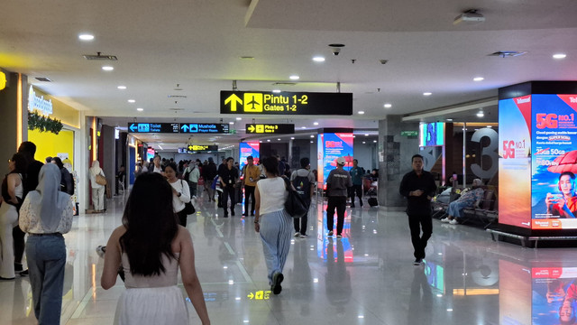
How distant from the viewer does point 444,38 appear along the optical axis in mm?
7109

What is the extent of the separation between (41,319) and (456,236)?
922 centimetres

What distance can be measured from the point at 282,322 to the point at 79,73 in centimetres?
697

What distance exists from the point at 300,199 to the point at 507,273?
3.33 meters

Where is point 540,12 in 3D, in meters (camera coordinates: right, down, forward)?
(2.27, -1.35, 4.95)

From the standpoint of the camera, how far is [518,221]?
10.6 m

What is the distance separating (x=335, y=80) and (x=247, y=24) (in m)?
5.26

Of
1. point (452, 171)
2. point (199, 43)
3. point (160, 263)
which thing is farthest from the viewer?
point (452, 171)

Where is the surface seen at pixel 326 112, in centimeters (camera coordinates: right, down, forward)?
(71, -93, 1024)

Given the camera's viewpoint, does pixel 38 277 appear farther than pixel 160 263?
Yes

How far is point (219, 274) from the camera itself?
7.23 m

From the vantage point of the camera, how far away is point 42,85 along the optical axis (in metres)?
11.6

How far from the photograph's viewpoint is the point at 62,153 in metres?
16.1

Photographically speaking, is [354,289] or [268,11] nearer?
[268,11]

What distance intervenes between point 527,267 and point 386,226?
534 centimetres

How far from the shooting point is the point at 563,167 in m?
10.3

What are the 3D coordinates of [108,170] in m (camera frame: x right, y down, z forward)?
(-7.38, 0.31, 22.53)

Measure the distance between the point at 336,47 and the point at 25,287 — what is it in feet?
16.6

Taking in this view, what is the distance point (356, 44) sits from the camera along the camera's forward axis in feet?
24.8

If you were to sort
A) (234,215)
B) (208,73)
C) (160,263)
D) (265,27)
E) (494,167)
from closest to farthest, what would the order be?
(160,263) < (265,27) < (208,73) < (234,215) < (494,167)

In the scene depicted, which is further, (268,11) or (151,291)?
(268,11)

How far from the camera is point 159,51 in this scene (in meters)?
8.08

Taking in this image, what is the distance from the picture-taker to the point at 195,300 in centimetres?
264
